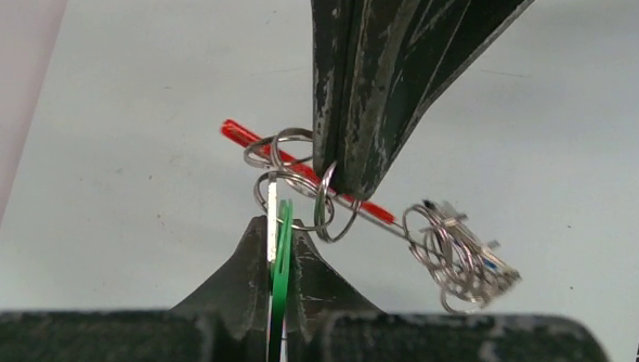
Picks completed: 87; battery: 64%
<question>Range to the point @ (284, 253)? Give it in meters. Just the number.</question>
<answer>0.11</answer>
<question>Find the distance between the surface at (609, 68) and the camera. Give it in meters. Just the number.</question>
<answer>0.35</answer>
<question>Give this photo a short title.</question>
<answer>Gripper and Metal Rings</answer>
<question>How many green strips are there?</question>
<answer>There is one green strip.</answer>
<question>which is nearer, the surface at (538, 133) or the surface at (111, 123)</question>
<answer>surface at (538, 133)</answer>
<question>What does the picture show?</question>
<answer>A dark gripper is over a pale surface with linked metal rings, a red strip, a green strip and a cluster of small metal pieces.</answer>
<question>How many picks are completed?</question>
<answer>87 picks</answer>
